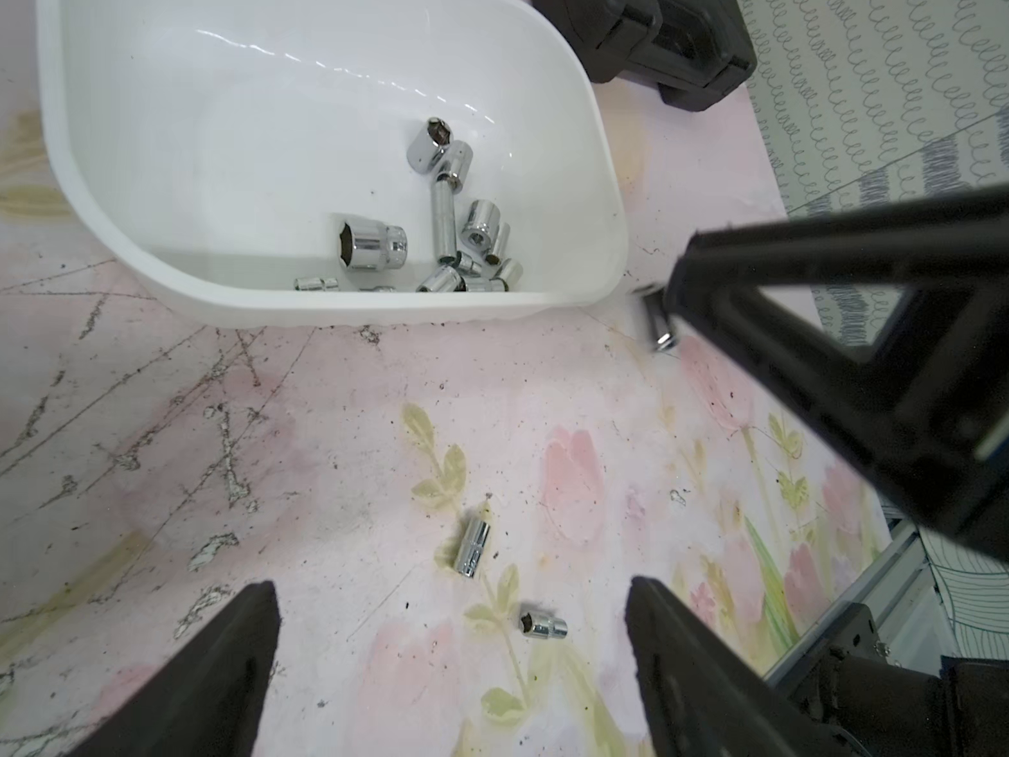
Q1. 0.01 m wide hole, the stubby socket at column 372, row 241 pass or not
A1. No

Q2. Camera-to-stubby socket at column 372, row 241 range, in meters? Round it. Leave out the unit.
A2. 0.21

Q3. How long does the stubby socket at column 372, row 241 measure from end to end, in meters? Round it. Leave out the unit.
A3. 0.03

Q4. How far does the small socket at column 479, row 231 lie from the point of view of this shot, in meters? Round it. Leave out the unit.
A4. 0.26

